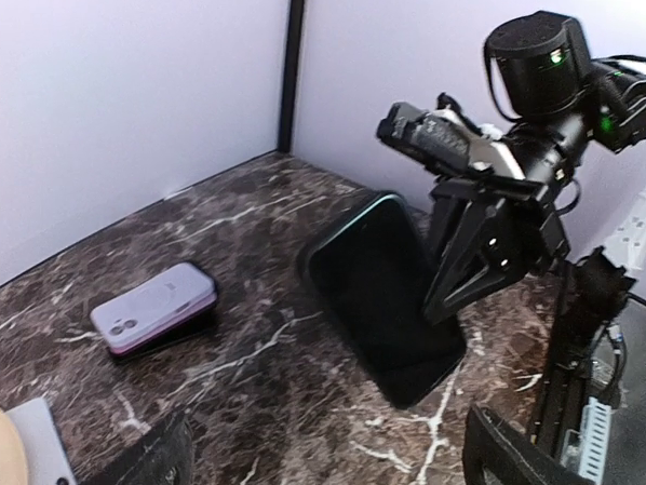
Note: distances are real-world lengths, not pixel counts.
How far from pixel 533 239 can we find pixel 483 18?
55.4 centimetres

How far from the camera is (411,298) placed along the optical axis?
23.6 cm

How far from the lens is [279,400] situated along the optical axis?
38.0 centimetres

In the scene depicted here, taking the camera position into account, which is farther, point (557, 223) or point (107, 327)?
point (107, 327)

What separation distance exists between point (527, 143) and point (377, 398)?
0.309 metres

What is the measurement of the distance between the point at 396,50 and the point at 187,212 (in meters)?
0.528

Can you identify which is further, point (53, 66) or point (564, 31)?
point (53, 66)

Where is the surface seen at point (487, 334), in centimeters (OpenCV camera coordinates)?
(23.7, 13.2, 48.7)

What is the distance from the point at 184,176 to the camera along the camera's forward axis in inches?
28.85

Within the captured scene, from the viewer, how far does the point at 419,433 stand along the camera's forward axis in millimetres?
361

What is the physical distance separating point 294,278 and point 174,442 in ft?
1.515

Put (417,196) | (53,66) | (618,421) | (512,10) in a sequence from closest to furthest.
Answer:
(618,421), (53,66), (512,10), (417,196)

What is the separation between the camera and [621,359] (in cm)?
43.2

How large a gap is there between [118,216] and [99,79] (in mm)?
261

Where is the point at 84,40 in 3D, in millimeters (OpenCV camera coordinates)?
(-363, -307, 425)

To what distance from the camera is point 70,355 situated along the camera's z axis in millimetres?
372

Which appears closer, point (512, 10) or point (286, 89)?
point (512, 10)

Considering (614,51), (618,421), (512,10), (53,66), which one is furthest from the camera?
(512,10)

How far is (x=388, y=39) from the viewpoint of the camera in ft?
2.246

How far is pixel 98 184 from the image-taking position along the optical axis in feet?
1.854

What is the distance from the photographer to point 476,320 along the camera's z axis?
509 mm

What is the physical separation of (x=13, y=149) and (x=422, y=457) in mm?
674

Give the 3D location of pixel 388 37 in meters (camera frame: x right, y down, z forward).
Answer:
(0.136, -0.425, 0.682)
